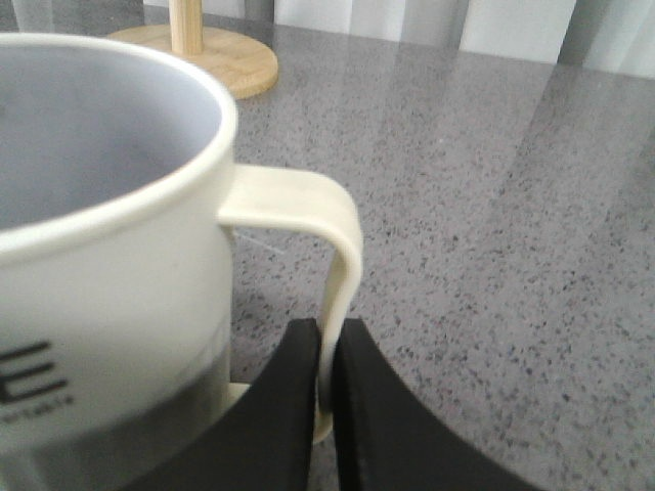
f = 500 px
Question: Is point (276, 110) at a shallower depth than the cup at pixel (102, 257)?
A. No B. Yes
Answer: A

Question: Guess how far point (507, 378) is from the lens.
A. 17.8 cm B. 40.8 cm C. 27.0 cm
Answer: A

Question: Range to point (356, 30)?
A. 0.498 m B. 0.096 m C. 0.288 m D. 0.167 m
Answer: A

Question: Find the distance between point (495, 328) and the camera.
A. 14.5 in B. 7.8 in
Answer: B

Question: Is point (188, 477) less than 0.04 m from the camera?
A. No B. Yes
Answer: A

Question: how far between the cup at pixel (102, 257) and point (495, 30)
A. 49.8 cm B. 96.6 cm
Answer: A

